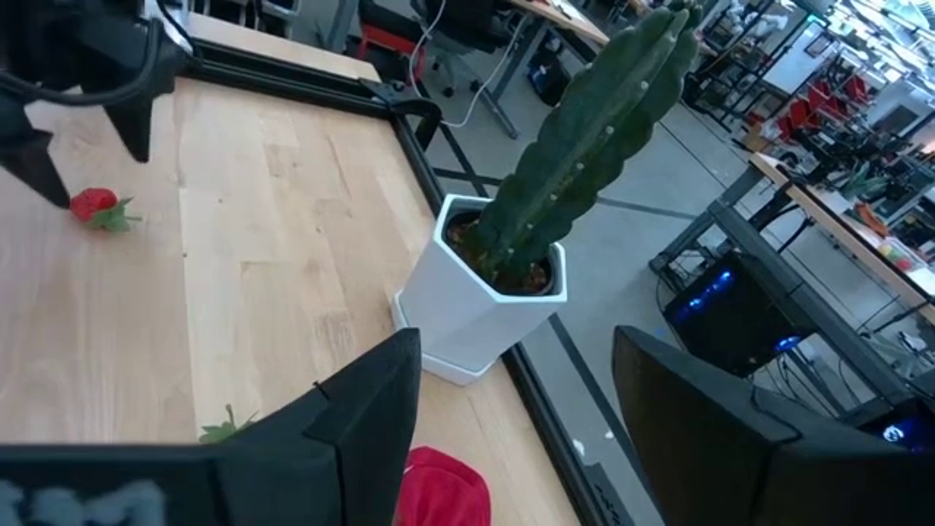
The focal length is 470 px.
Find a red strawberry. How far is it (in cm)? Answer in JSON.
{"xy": [94, 208], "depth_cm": 38.5}
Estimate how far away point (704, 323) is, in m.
2.35
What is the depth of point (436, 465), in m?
0.35
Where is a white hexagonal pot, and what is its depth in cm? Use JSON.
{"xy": [490, 298], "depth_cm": 37.3}
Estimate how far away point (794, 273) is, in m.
2.15
